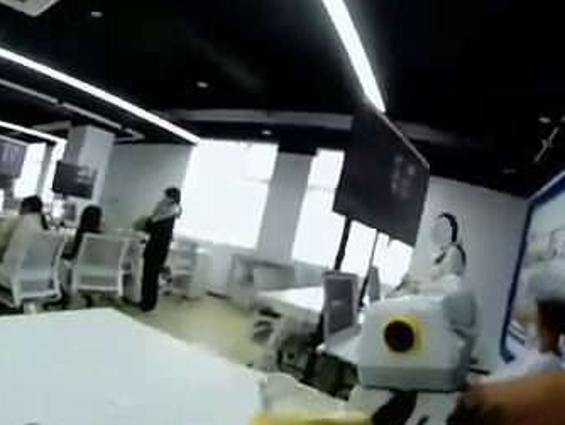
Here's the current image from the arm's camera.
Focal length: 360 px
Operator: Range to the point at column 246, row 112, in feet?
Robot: Roughly 14.5 feet
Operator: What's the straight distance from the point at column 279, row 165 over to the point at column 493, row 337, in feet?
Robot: Roughly 12.0 feet
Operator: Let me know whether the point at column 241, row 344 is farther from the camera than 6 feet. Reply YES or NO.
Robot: YES
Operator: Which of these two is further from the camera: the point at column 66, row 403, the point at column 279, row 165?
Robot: The point at column 279, row 165
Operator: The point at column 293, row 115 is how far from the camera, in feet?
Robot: Roughly 14.0 feet
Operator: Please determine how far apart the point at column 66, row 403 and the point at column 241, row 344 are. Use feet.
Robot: Roughly 8.8 feet
